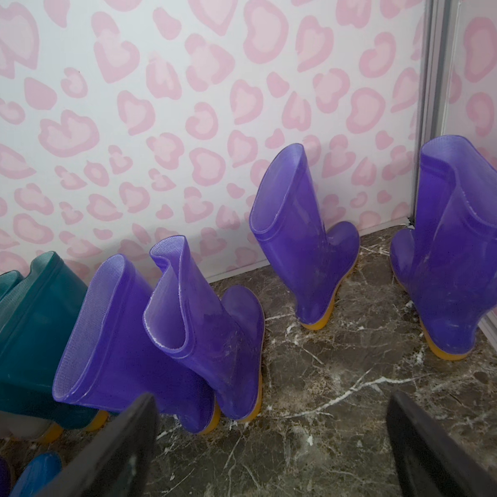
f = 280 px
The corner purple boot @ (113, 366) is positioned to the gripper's left.
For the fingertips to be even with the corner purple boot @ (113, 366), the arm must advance 137 mm.
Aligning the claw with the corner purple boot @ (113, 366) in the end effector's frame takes 158 mm left and 135 mm down.
